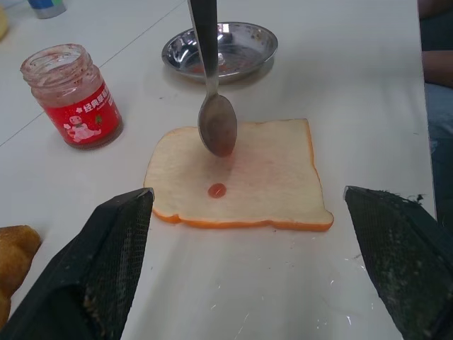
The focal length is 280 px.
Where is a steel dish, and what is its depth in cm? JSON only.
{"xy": [244, 54], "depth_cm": 35.7}
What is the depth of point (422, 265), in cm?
6.4
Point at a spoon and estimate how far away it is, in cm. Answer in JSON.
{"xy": [216, 120], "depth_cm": 17.1}
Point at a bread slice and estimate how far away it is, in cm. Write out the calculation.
Position in the image: (254, 180)
Edges: (145, 175), (318, 175)
Span in the image = 318 − 145 = 173 px
Real span ≈ 13.2 cm
Distance from the camera = focal length × real span ÷ span in the image = 280 × 13.2 ÷ 173 = 21.4 cm
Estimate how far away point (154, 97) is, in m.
0.315
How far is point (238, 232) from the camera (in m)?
0.192
